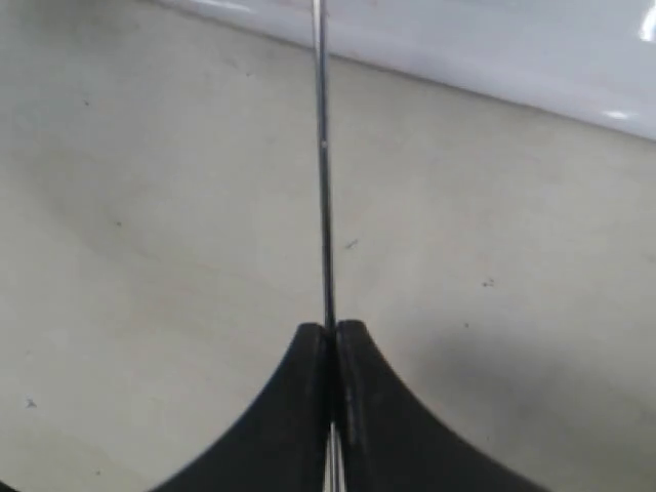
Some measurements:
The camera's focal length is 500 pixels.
Let me know the depth of the tray at pixel (461, 52). Tell me briefly.
=> Depth: 4.9 inches.
Is it more than 14 inches from the camera to the spot at (450, 385)? (yes/no)
=> No
Judging by depth only, is the spot at (582, 86) nearer to the viewer than the spot at (271, 113)? (yes/no)
=> Yes
Can you tell how far the skewer at pixel (323, 154) is from the camera? Answer in a sentence.
=> The camera is 5.6 inches from the skewer at pixel (323, 154).
is the spot at (483, 158) behind the spot at (103, 215) depth-wise
(yes/no)
=> No
which one is more distant the spot at (241, 69) or the spot at (52, 365)
Answer in a sentence.
=> The spot at (52, 365) is further away.
Let me check the distance from the skewer at pixel (323, 154) to the spot at (241, 69). Answer in a sentence.
=> That's roughly 1.3 inches.
How far apart, point to point, are the tray at pixel (461, 52) and the spot at (582, 86)? Tell me briefly.
=> 1.1 inches
